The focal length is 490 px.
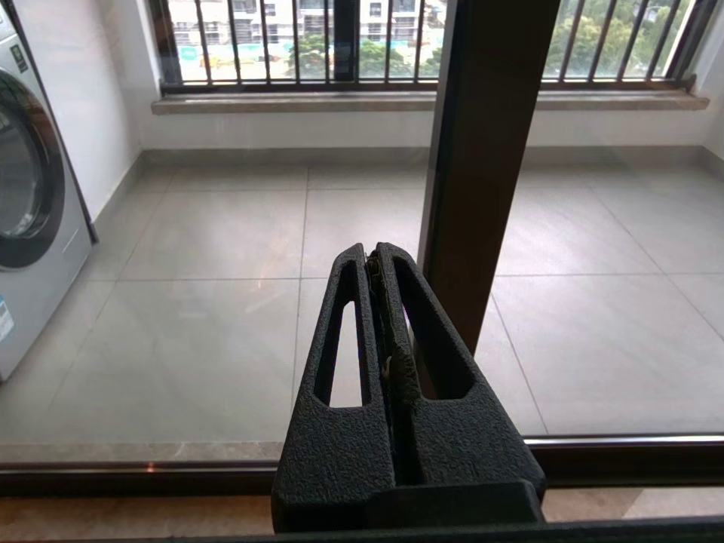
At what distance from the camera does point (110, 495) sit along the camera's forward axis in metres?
0.974

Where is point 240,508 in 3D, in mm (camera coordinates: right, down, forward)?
(-240, 469, 945)

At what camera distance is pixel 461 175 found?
53.7 cm

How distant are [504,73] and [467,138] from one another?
70 millimetres

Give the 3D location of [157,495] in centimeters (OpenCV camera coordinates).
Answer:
(-41.7, 45.7, 96.5)

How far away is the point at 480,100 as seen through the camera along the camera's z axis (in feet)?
1.575

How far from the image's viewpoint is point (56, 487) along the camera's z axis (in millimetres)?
977

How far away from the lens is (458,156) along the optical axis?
0.521 meters

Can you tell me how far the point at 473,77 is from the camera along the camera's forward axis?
1.532 feet

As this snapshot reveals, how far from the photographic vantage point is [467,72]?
46.5cm

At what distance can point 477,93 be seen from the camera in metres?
0.476

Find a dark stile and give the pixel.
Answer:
[483, 151]
